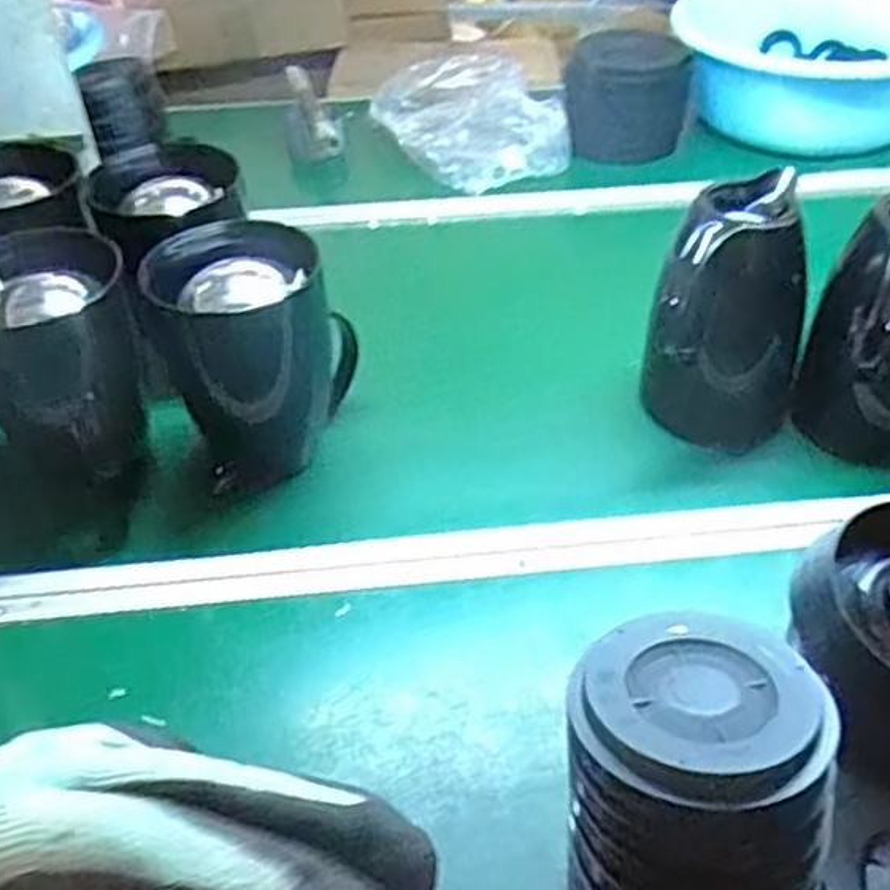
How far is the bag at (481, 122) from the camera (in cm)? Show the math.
Opposite edges: (369, 114), (566, 114)
Physical size ≈ 25.4 cm
Size in pixels = 566 - 369 = 197 px
Focal length ≈ 950 px
Distance from the camera = focal length × physical size / size in pixels = 950 × 25.4 / 197 = 122.5 cm
